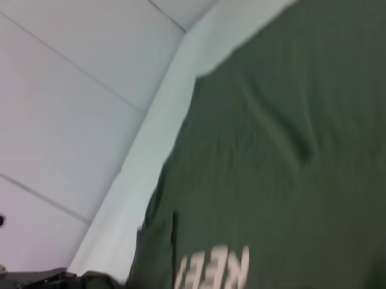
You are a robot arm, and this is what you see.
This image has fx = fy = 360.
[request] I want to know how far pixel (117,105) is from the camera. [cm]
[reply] 114.0
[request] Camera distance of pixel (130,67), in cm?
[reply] 120.0
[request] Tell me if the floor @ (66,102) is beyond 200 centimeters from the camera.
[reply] no
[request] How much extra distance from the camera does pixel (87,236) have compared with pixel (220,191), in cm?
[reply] 45.8
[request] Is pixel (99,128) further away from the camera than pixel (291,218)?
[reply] yes
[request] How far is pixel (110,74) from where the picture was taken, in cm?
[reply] 115.0
